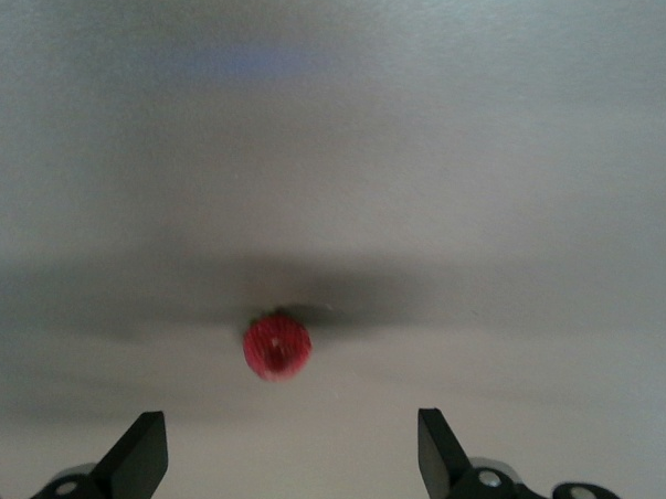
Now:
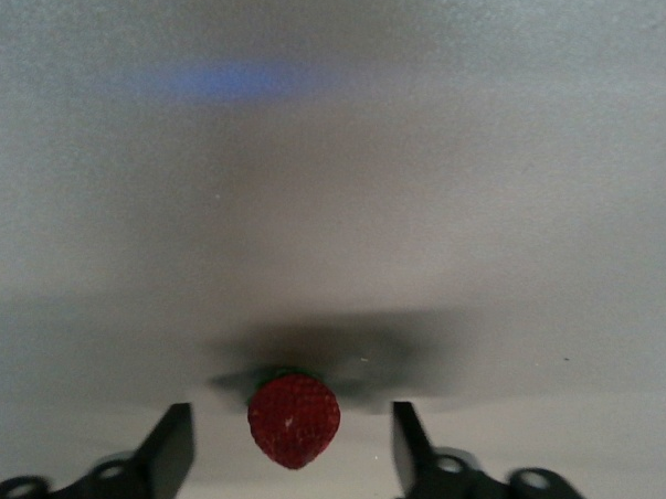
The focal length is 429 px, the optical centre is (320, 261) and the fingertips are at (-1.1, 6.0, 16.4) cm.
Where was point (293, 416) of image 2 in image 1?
[278, 339]
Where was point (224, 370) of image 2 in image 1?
[219, 313]
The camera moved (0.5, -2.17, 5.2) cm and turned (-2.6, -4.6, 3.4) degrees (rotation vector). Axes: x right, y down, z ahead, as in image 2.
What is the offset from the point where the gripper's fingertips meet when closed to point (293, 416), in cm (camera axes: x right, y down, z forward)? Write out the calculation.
In image 1: (278, 339)
Lens distortion: small
With the camera's turn undone = (278, 339) rotated by (2.6, 4.6, -3.4) degrees = (317, 320)
Disparity in y = 320 - 416 = -96 px
Pixels from centre = 320 - 261 = 59 px
Depth = (focal length * move down - pixels from centre * move ahead) / disparity = (429 * (-2.17) - 59 * 5.2) / (-96) = (-930.93 - 306.8) / (-96) = -1237.73 / (-96) = 12.9 cm
Right of the camera = (x - centre x) * depth / focal length = (293 - 320) * 12.9 / 429 = -0.8 cm
Down from the camera = (y - centre y) * depth / focal length = (416 - 261) * 12.9 / 429 = 4.7 cm
Offset = (right, down, depth) - fingertips = (-0.8, 4.7, 12.9) - (-1.1, 6.0, 16.4) = (0.3, -1.3, -3.5) cm
Between the fingers? maybe
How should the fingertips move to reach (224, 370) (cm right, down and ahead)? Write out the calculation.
In image 1: (219, 313)
Lens distortion: small
With the camera's turn undone = (219, 313) rotated by (2.6, 4.6, -3.4) degrees = (258, 297)
Disparity in y = 297 - 370 = -73 px
Pixels from centre = 297 - 261 = 36 px
Depth = (focal length * move down - pixels from centre * move ahead) / disparity = (429 * (-2.17) - 36 * 5.2) / (-73) = (-930.93 - 187.2) / (-73) = -1118.13 / (-73) = 15.3 cm
Right of the camera = (x - centre x) * depth / focal length = (224 - 320) * 15.3 / 429 = -3.4 cm
Down from the camera = (y - centre y) * depth / focal length = (370 - 261) * 15.3 / 429 = 3.9 cm
Offset = (right, down, depth) - fingertips = (-3.4, 3.9, 15.3) - (-1.1, 6.0, 16.4) = (-2.3, -2.1, -1.1) cm
Between the fingers? no
